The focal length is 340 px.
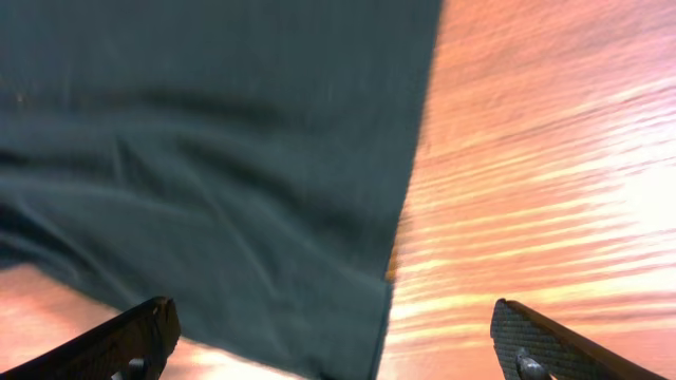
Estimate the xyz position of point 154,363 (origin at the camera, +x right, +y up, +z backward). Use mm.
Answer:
(-45, -44, -85)

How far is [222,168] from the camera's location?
0.787 feet

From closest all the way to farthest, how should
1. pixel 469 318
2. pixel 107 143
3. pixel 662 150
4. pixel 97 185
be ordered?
pixel 662 150
pixel 469 318
pixel 107 143
pixel 97 185

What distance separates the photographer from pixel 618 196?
0.180 m

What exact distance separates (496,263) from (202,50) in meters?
0.226

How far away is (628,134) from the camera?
0.168m

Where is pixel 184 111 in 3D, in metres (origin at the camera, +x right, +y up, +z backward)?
(-0.101, 0.052, -0.230)

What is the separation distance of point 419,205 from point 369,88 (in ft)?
0.253

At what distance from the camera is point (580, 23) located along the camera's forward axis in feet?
0.512

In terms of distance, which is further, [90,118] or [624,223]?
[90,118]

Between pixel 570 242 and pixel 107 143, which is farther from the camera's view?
pixel 107 143

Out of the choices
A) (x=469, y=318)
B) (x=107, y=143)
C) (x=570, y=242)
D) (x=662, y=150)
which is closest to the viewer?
(x=662, y=150)

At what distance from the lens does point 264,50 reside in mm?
200

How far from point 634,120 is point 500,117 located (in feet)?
0.199

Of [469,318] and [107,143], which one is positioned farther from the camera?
[107,143]

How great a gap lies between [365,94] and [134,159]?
0.184 m

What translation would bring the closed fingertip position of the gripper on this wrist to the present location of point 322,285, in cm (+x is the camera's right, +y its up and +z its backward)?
(-0.9, -3.8, -16.3)

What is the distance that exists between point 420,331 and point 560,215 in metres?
0.125

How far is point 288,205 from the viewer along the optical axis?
0.238 meters

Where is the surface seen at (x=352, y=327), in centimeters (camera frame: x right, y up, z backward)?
(1.4, -10.8, -26.6)

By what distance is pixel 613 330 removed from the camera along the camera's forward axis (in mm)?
211

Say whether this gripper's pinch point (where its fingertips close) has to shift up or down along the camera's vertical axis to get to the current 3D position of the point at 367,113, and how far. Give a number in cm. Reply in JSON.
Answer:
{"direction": "up", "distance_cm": 7.8}

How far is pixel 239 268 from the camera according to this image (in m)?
0.274

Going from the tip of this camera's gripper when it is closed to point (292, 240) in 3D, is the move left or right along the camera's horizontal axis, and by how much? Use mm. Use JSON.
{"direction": "left", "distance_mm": 31}

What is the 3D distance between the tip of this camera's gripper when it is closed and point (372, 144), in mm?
128

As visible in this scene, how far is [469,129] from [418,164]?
34 mm

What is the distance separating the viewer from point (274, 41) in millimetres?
196
